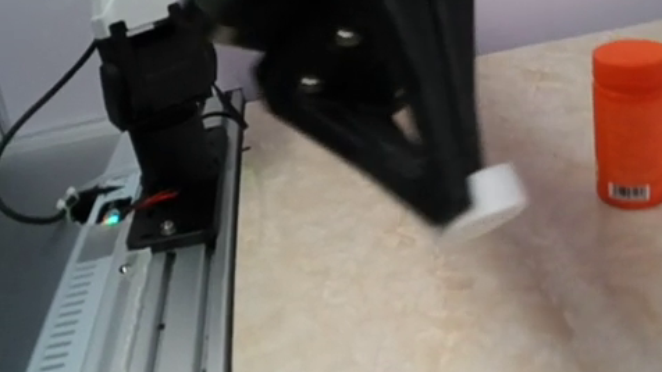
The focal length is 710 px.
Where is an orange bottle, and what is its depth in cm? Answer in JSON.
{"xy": [632, 70], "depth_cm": 43.3}
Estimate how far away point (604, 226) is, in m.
0.464
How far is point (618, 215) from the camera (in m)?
0.473
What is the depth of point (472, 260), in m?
0.451
